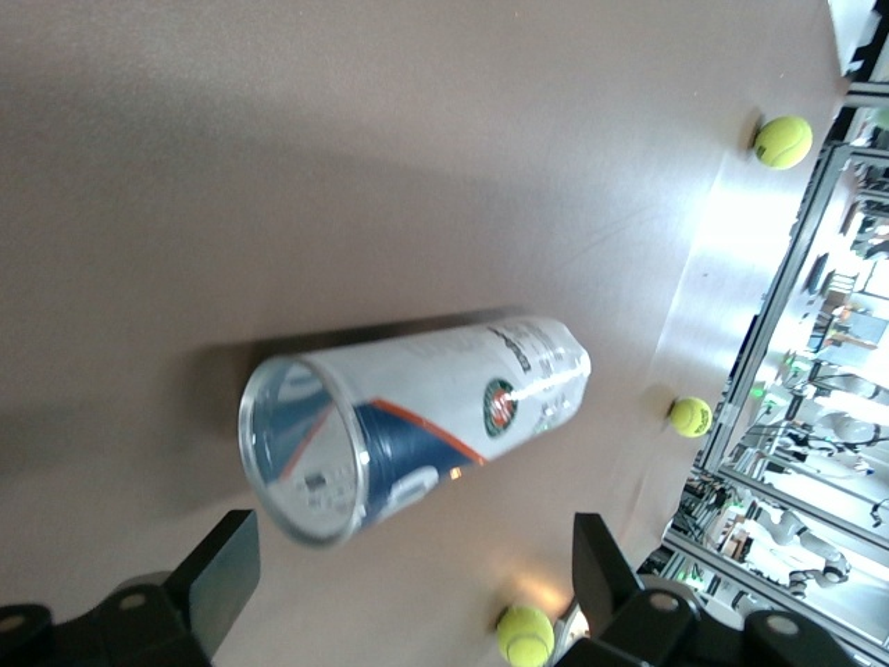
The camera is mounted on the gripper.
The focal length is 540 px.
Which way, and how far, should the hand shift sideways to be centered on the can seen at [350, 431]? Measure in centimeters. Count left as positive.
2.6

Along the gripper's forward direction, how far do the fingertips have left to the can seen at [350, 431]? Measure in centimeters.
3.5

